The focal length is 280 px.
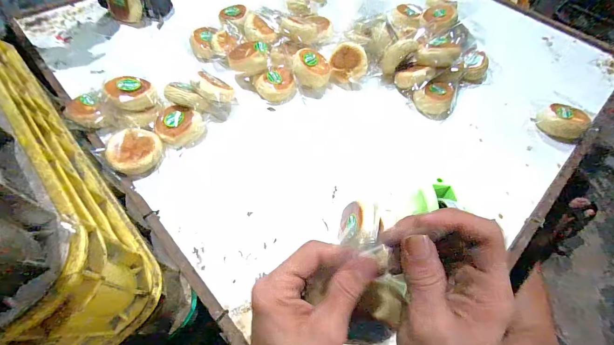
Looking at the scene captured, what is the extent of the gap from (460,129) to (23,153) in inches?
28.09

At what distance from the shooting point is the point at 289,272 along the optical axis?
17.9cm

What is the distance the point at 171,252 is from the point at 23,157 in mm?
263

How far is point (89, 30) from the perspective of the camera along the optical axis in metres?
0.713

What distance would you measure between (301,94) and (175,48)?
1.097 feet

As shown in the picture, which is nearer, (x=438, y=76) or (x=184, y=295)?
(x=184, y=295)

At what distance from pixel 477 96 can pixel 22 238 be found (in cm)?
81.3

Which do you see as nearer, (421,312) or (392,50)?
(421,312)

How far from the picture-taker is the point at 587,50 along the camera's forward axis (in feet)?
2.613

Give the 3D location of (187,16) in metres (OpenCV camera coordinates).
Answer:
(-0.329, -0.431, 0.761)

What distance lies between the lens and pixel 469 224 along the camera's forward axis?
163 mm

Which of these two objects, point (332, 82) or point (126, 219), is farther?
point (332, 82)

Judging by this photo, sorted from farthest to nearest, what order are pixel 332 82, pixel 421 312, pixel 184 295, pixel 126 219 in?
pixel 332 82 → pixel 184 295 → pixel 126 219 → pixel 421 312

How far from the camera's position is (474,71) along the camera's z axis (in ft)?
2.287

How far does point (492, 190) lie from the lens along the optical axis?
22.14 inches

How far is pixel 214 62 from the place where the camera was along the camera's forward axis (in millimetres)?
645

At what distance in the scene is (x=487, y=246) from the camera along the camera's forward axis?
160mm

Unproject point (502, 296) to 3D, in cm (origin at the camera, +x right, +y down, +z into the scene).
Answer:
(11.4, 7.2, 16.1)

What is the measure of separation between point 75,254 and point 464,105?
74.3 centimetres

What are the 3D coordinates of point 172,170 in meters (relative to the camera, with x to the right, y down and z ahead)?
(-0.257, -0.004, 0.525)

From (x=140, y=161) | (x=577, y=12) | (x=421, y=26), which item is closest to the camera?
(x=140, y=161)

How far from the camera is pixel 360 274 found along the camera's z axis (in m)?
0.185

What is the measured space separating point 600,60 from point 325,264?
3.545ft
